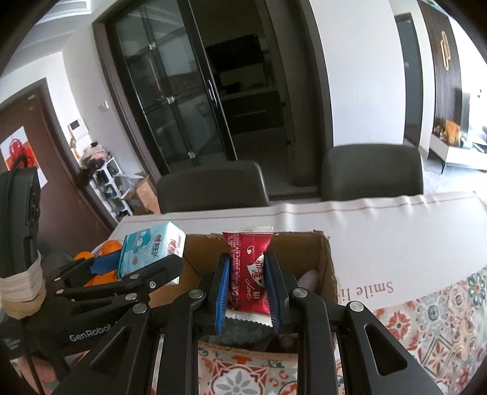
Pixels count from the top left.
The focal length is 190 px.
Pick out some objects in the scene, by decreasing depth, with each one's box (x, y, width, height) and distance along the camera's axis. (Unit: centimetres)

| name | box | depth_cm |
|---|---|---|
| cardboard box | [124, 177, 36, 38] | 155.1 |
| dark gray chair | [157, 161, 112, 52] | 51.6 |
| dark gray chair | [321, 144, 103, 57] | 46.6 |
| cardboard box | [149, 231, 189, 76] | 25.0 |

